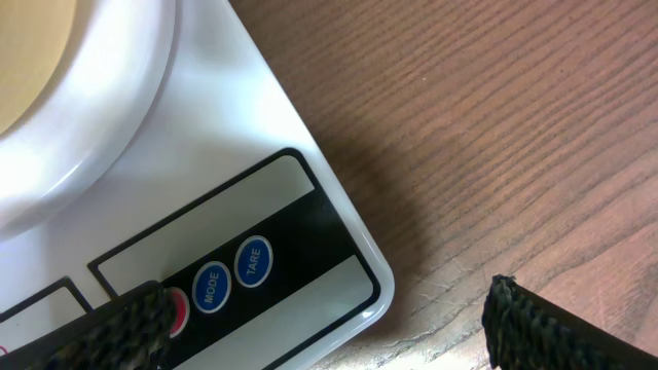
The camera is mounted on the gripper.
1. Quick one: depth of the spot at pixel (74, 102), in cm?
That's 8.1 cm.
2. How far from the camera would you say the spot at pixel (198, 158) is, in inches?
3.8 in from the camera.
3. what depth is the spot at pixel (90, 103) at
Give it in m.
It's 0.083 m away.
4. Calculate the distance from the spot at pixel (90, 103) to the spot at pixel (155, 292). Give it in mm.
Approximately 52 mm.
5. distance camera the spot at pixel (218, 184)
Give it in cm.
Looks like 9.7 cm.
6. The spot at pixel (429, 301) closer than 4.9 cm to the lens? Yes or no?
No.
